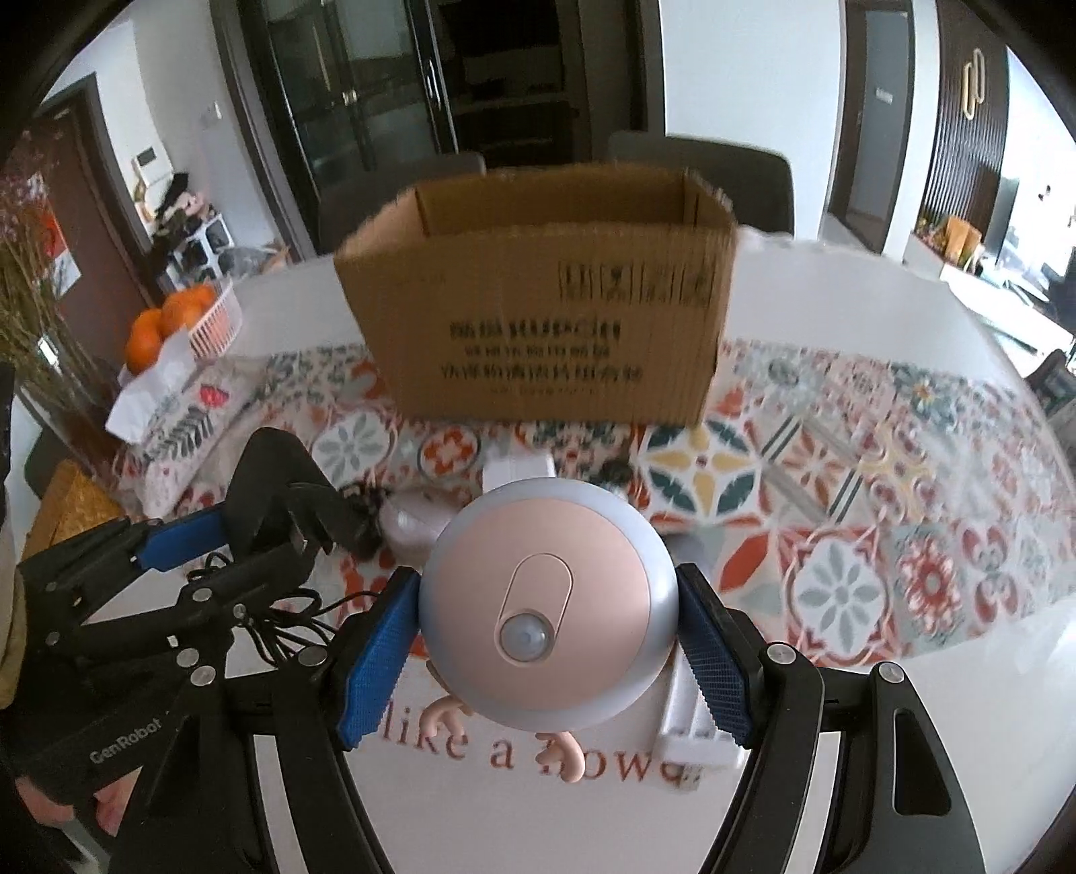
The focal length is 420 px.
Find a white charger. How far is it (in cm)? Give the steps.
Location: (518, 466)
Opposite edges: (482, 477), (553, 460)
Size in pixels = sqrt((553 - 482)^2 + (477 - 460)^2) = 73 px
True size ≈ 4.4 cm
Distance from the camera = focal length * true size / size in pixels = 420 * 4.4 / 73 = 25.3 cm
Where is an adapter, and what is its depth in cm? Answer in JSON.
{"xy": [268, 485], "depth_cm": 11.7}
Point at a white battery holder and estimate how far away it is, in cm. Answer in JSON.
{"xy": [685, 720], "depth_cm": 17.5}
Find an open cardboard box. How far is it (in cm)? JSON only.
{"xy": [545, 315], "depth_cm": 22.3}
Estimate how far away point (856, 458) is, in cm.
25.8
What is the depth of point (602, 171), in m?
0.262
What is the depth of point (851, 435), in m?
0.271
